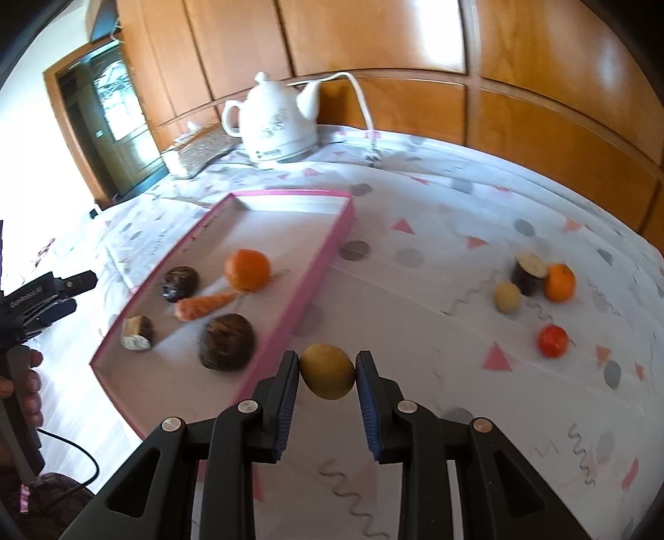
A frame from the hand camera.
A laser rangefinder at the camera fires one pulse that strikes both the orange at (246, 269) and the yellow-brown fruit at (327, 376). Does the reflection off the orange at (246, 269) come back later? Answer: Yes.
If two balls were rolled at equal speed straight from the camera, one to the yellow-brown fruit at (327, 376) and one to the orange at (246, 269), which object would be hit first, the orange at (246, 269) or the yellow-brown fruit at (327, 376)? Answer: The yellow-brown fruit.
